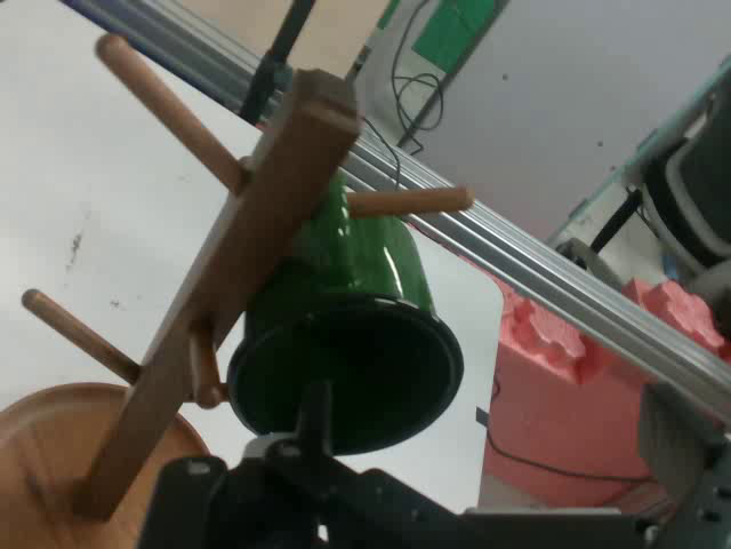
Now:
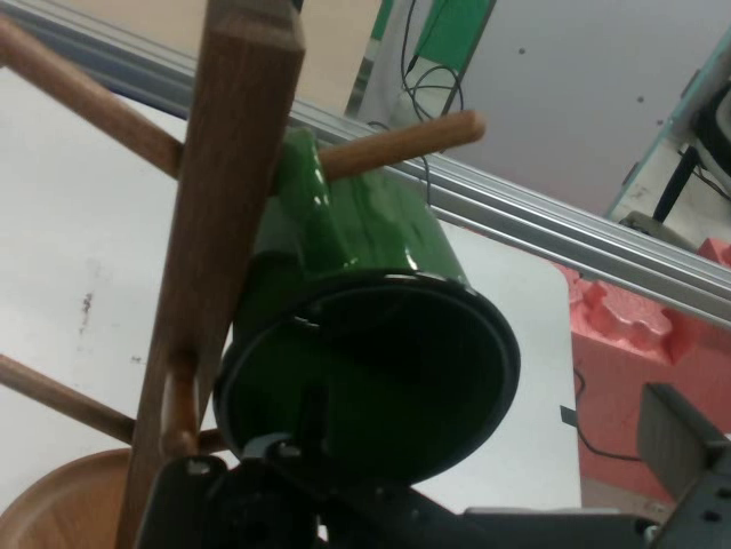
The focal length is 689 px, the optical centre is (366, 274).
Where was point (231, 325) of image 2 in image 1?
[245, 310]
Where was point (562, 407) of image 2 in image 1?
[478, 409]
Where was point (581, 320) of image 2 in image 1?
[508, 332]
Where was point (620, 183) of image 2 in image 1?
[568, 214]
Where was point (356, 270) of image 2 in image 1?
[359, 291]
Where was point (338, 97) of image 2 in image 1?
hidden
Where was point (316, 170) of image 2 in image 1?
[343, 208]
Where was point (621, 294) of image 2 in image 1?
[547, 315]
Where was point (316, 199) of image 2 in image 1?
[340, 230]
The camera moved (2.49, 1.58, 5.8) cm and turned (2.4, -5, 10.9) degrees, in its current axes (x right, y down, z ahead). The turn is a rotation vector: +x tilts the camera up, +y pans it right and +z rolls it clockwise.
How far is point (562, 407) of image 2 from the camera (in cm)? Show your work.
Match in image 1: (478, 409)
Lens distortion: small
Without the rotation = (478, 409) rotated by (-2.4, 5, -10.9) degrees = (569, 412)
Disparity in x = 569 - 562 = 7 px, too small to triangulate
Estimated depth ~ 56.2 cm
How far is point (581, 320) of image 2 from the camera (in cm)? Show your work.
Match in image 1: (508, 332)
Lens distortion: small
Without the rotation = (508, 332) rotated by (-2.4, 5, -10.9) degrees = (584, 328)
Disparity in y = 328 - 320 = 8 px, too small to triangulate
Estimated depth ~ 110.3 cm
